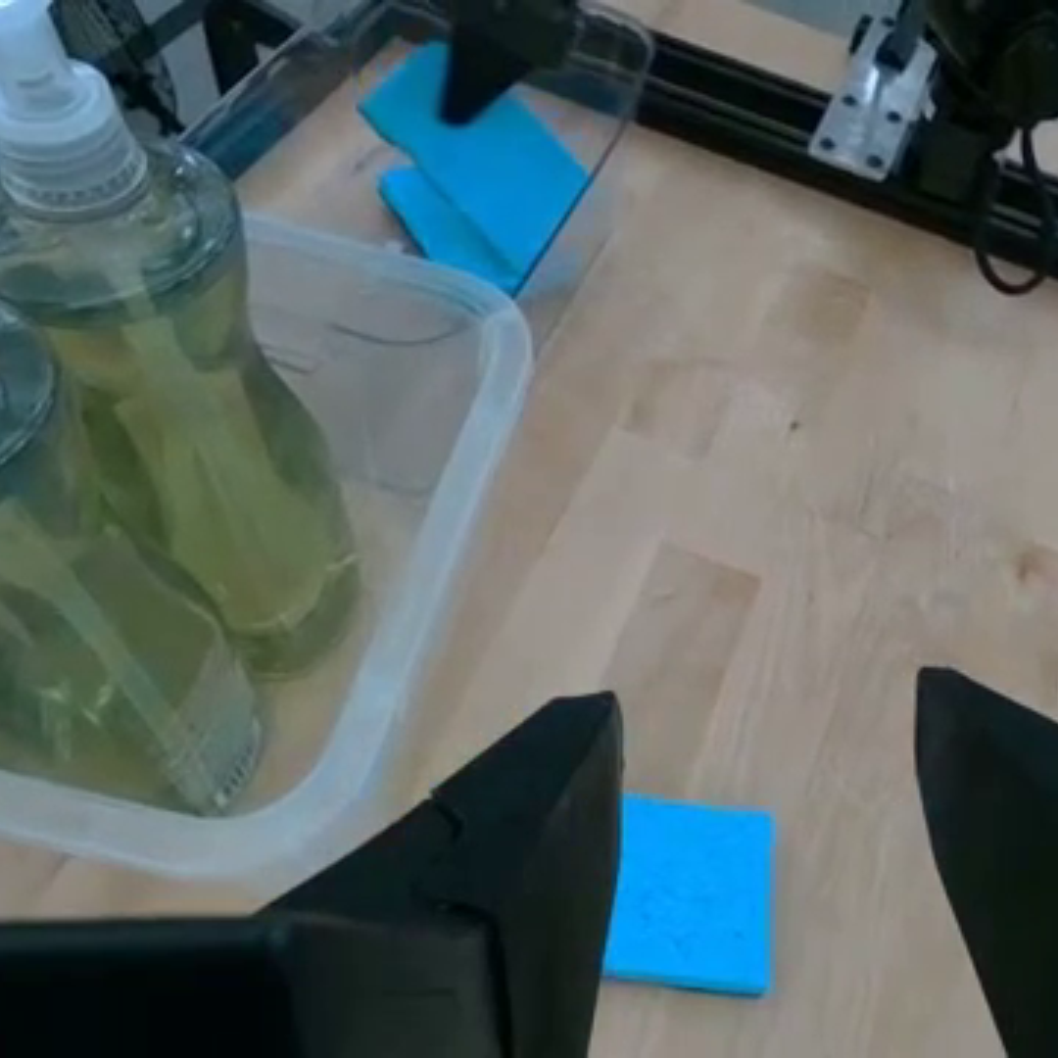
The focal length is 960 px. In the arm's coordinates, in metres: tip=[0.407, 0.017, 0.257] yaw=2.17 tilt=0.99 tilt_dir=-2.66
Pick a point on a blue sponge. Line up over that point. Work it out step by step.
Blue sponge: at (686, 941)
Going straight down, the gripper lands at: (562, 1045)
Offset right in the picture ≈ 0.038 m
Offset up in the picture ≈ 0.031 m
Picture right, in the arm's axes = (cos(yaw), sin(yaw)) = (cos(2.17), sin(2.17)) = (-0.564, 0.826)
Picture up, in the arm's axes = (-sin(yaw), cos(yaw)) = (-0.826, -0.564)
Move = offset right * picture right + offset up * picture up = 0.038 * (-0.564, 0.826) + 0.031 * (-0.826, -0.564) = (-0.047, 0.014) m
New position = tip + move = (0.407, 0.017) + (-0.047, 0.014) = (0.360, 0.031) m
Length of the move = sqrt((-0.047)^2 + 0.014^2) = 0.049 m
Lined up before moving (within 0.02 m)? 0.049 >= 0.02, so no
